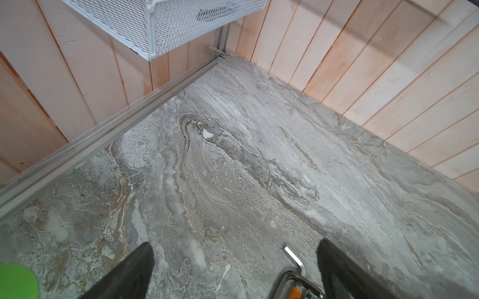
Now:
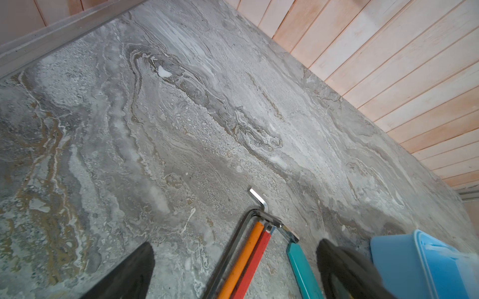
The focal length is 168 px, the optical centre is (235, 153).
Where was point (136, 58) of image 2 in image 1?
[187, 125]
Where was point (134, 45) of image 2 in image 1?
[185, 114]
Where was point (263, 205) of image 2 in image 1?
[299, 266]
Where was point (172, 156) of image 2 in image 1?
[210, 210]
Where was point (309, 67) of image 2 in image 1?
[343, 114]
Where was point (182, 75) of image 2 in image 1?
[222, 134]
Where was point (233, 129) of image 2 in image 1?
[266, 182]
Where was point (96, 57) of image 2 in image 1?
[158, 127]
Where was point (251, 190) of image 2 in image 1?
[286, 248]
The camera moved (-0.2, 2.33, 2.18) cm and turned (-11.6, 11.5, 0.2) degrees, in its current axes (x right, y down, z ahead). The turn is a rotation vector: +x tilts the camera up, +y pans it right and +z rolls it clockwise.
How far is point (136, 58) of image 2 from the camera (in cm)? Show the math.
In image 1: (187, 125)
Lens distortion: small, but non-square pixels can throw off triangulation
Depth by eye ≈ 25.0 cm
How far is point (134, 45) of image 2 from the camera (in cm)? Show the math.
In image 1: (185, 114)
Lens distortion: small, but non-square pixels can throw off triangulation
Depth by eye ≈ 25.7 cm
